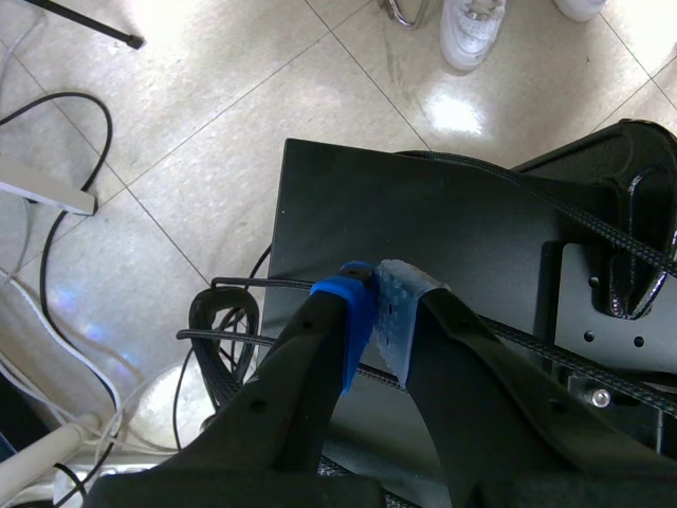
Pick the nearer of the spot at pixel (97, 185) and the black plate at (423, 211). It may not be in the frame, in which case answer 'n/a'.
Pretty sure it's the black plate at (423, 211).
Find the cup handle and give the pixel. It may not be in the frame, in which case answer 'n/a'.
n/a
